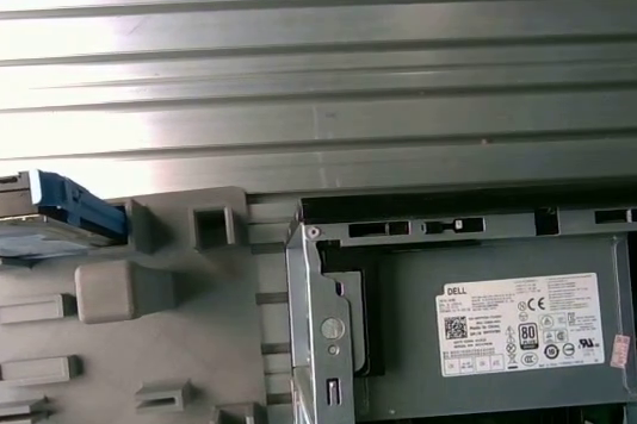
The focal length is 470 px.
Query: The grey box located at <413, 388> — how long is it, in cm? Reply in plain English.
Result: 11.8 centimeters.
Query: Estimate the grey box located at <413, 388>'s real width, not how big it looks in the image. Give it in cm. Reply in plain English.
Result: Best guess: 7.7 centimeters.
